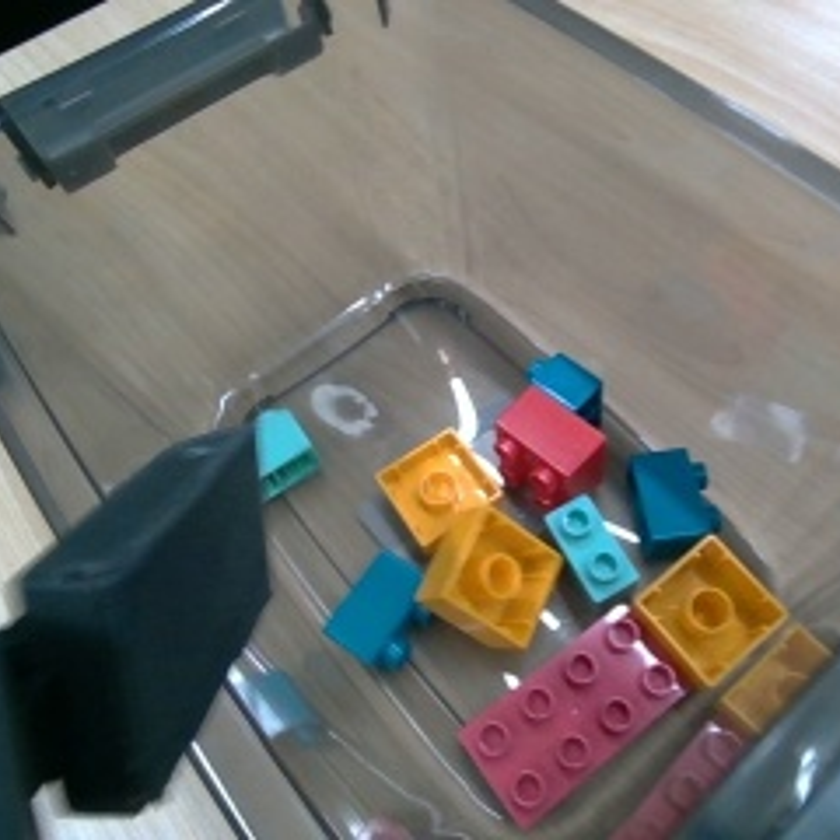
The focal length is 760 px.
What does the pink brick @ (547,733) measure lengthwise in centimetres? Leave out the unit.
5.9
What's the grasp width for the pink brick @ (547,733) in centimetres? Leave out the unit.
3.1
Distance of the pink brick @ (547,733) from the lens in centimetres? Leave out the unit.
21.6
